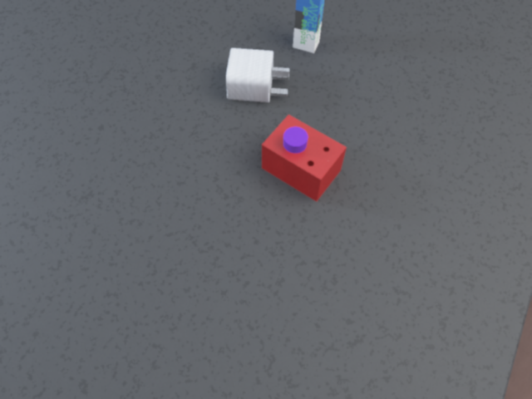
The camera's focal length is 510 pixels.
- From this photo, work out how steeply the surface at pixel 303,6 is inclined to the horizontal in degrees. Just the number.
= 90
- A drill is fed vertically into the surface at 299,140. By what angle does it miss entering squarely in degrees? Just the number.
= 1
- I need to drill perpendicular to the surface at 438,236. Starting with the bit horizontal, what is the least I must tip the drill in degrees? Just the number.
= 90
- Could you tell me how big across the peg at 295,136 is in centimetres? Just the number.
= 2
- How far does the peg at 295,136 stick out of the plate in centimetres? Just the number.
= 1
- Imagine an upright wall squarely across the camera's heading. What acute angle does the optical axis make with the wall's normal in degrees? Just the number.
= 61
